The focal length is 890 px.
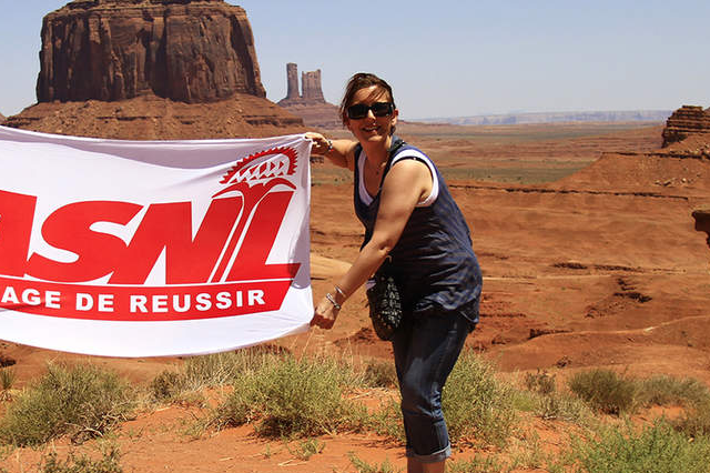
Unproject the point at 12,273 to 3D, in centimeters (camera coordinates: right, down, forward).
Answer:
(-167, 18, 422)

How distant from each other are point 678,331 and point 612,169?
108 ft

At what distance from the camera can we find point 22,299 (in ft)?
13.8

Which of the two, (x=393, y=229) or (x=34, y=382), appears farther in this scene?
(x=34, y=382)

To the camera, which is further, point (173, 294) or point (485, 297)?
point (485, 297)

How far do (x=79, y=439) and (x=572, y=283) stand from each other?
2031 centimetres

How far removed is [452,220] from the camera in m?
4.00

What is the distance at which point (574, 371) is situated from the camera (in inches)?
489

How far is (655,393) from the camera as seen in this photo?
10.1m

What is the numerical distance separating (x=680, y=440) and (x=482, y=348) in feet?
39.4

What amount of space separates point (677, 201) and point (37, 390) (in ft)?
125

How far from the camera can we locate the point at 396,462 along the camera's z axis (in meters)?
5.18

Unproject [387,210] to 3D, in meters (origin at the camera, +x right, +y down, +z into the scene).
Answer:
(0.13, -0.11, 3.84)

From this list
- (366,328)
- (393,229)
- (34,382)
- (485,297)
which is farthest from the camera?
(485,297)

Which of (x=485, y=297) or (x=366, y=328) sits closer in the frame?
(x=366, y=328)

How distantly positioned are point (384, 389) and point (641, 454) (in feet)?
9.60

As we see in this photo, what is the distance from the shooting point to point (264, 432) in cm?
587

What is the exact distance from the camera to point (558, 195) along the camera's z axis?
42.4 meters

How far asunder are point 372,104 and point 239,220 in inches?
44.1

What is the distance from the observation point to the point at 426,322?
12.9 ft

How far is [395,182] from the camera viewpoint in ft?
12.6

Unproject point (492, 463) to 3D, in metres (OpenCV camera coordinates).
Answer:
(0.75, 1.25, 5.03)

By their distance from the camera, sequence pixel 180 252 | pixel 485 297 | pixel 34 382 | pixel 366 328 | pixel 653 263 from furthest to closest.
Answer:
pixel 653 263
pixel 485 297
pixel 366 328
pixel 34 382
pixel 180 252
